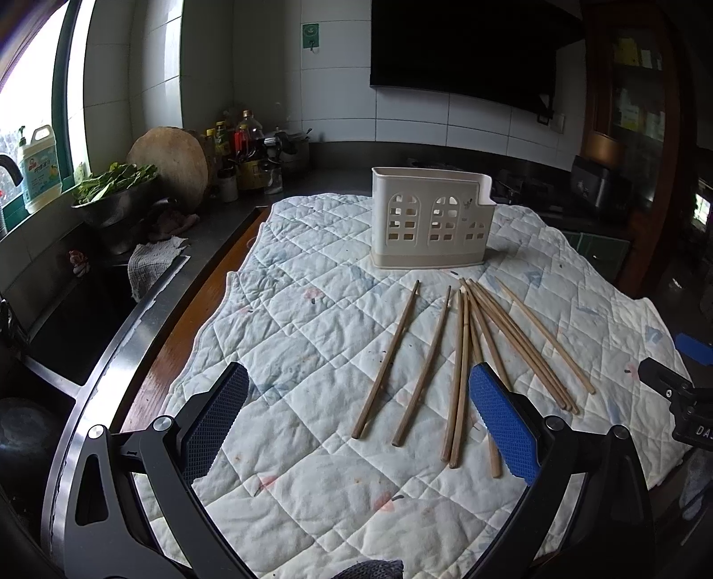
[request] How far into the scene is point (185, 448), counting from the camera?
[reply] 56 millimeters, roughly.
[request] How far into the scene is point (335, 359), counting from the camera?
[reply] 277 millimeters, roughly.
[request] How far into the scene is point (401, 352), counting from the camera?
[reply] 282 millimeters, roughly.
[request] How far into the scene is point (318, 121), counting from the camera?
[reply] 1038 millimeters, roughly.
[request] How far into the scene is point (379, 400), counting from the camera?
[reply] 236 millimeters, roughly.
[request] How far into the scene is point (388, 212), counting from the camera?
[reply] 364 millimeters, roughly.
